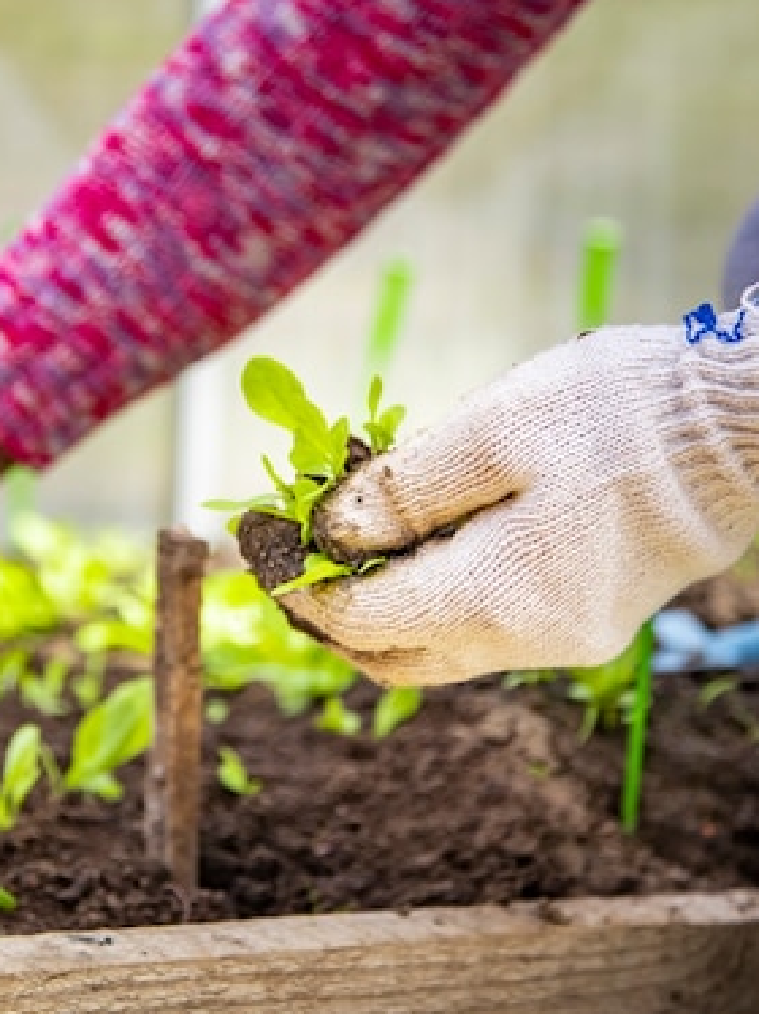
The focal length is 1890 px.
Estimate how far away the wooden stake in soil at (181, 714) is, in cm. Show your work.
Edge pixels: (188, 532), (172, 882)
Physical size ≈ 18.9 cm
Size in the image = √((188 − 172)² + (882 − 532)²) = 350 px
Distance from the camera = focal length × physical size / size in the image = 1890 × 18.9 / 350 = 102.1 cm
